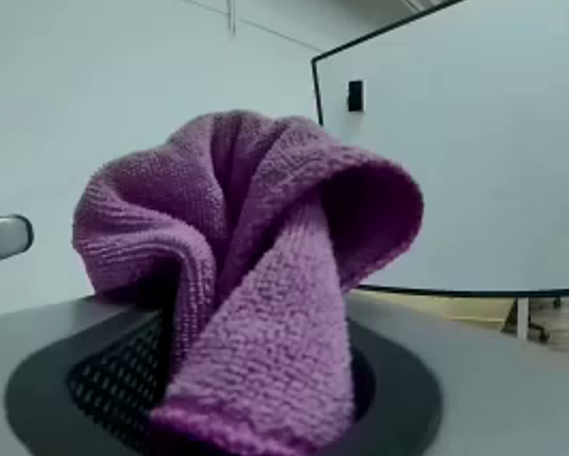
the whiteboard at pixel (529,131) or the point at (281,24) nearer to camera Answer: The whiteboard at pixel (529,131)
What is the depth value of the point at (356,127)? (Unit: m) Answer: 1.112 m
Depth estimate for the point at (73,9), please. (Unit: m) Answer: 0.862 m
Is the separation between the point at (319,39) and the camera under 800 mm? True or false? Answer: False
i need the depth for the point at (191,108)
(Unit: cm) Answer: 125.9 cm
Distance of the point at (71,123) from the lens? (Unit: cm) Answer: 92.1 cm
